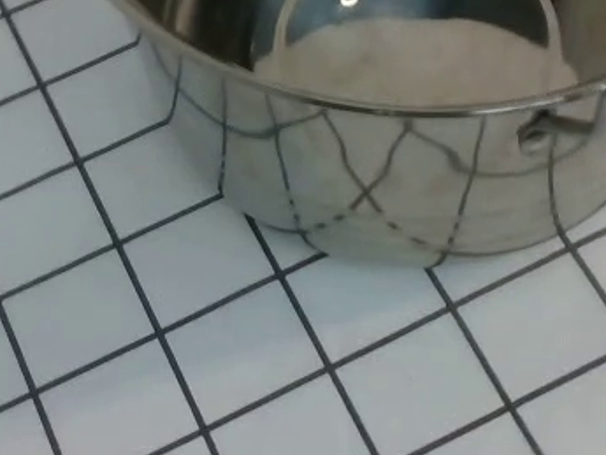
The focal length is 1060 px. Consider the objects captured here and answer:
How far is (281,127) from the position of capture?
311mm

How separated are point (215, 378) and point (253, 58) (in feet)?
0.45

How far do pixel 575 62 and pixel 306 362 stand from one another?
0.16 m

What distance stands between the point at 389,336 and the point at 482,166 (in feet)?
0.32

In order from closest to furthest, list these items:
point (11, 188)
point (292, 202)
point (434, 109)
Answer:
point (434, 109), point (292, 202), point (11, 188)

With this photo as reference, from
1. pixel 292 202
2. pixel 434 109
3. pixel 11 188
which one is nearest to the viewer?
pixel 434 109

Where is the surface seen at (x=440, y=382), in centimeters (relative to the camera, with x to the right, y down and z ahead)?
(4.8, 5.4, 37.2)

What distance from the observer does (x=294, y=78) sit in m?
0.43

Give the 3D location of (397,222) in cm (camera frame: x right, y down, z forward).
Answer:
(3.1, -0.2, 35.0)

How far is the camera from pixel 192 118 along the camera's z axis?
358 millimetres

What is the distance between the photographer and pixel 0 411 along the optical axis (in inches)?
14.89

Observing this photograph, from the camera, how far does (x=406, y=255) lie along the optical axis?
381 mm

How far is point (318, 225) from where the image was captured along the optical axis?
0.37 metres

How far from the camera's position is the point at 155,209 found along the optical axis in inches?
16.24

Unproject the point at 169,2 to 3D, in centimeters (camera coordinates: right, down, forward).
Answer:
(-5.3, -9.0, 42.6)

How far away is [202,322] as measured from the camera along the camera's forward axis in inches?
15.33

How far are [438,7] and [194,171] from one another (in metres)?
0.12

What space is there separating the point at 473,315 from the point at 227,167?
0.10 metres

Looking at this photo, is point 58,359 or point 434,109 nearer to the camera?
point 434,109

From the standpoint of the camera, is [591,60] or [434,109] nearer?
[434,109]

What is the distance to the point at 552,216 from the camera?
0.36 meters

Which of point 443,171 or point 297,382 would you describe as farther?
point 297,382

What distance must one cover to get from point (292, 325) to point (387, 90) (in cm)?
10.7
